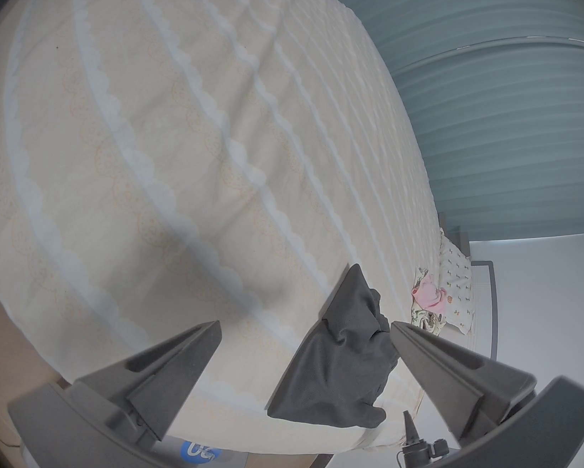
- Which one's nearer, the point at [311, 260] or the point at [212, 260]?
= point at [212, 260]
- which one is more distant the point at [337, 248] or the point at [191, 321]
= point at [337, 248]
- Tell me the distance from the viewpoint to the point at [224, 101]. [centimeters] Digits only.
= 13.9
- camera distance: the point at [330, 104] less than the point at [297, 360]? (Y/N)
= N
